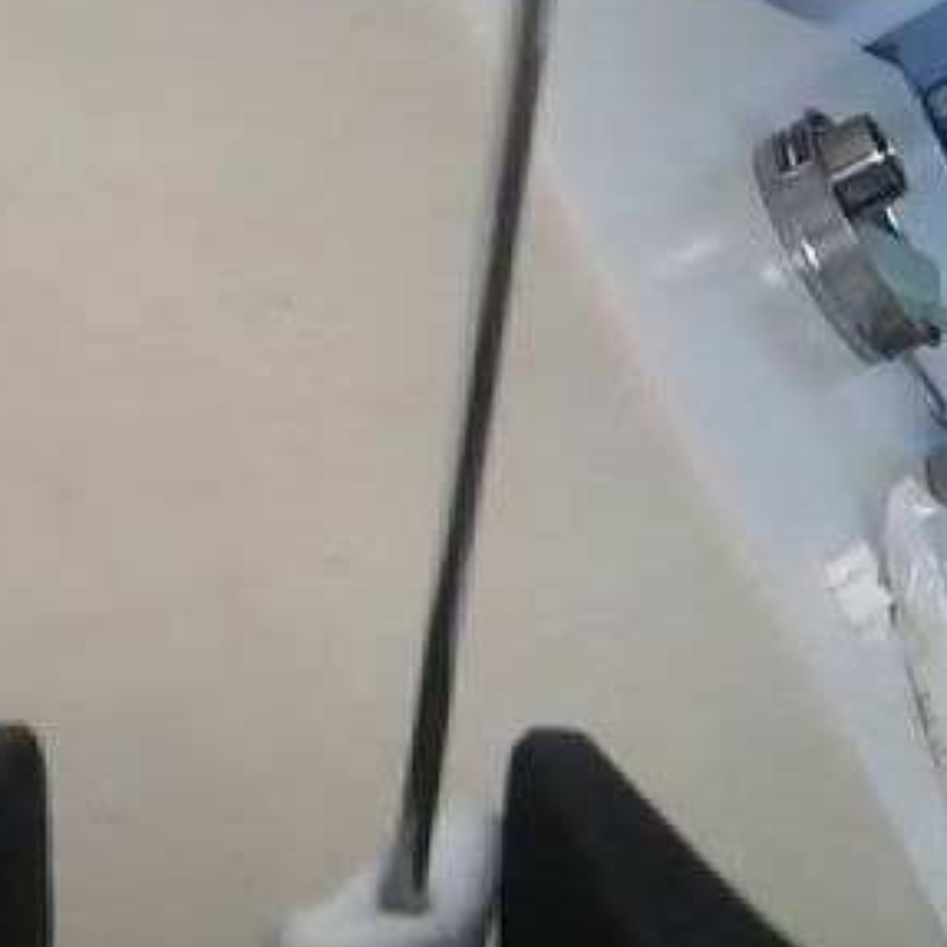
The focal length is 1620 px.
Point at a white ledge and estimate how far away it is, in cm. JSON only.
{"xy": [701, 120], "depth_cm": 119.5}
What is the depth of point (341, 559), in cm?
53.7
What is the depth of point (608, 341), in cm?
84.0
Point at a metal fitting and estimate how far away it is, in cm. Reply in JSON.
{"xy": [843, 222], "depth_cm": 117.8}
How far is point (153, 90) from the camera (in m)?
0.59
